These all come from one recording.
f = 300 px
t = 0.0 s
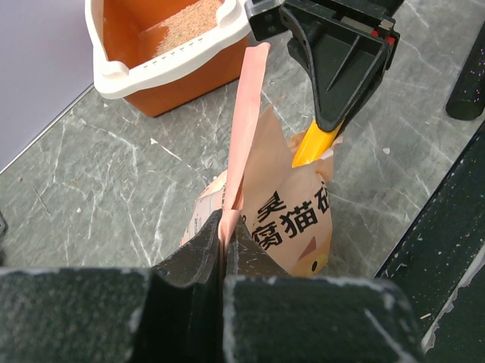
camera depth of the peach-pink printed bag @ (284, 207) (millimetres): 192
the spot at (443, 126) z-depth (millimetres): 381
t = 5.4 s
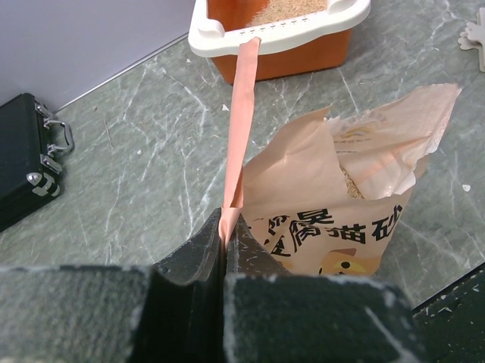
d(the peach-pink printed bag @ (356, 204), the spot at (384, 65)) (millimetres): 421
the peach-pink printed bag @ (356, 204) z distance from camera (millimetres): 178
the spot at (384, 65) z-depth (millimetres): 497
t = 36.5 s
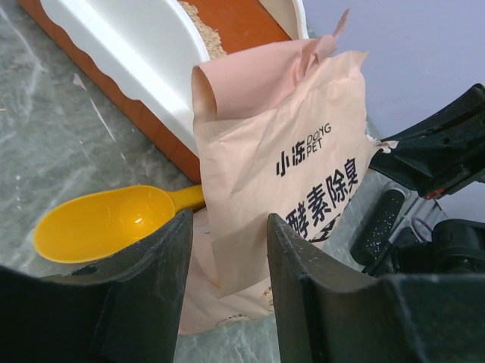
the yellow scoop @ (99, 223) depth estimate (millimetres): 267
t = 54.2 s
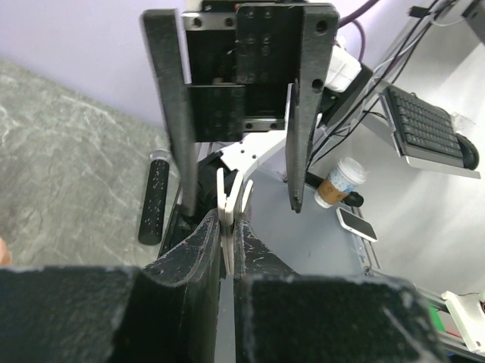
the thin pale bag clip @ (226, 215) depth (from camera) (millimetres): 135
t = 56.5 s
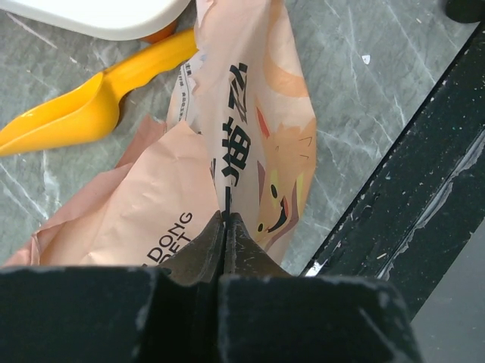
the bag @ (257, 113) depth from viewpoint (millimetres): 168
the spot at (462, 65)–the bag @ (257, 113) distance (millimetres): 262
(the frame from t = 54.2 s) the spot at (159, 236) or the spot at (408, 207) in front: spot at (159, 236)
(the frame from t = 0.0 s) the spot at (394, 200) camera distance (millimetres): 356
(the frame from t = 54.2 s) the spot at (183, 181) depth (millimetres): 181
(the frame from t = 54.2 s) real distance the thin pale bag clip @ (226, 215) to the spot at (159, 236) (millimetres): 397
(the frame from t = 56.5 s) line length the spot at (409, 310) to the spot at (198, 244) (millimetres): 293
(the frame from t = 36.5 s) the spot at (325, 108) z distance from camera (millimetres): 185
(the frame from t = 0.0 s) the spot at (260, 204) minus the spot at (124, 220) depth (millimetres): -307
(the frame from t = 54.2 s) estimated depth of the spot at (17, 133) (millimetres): 532
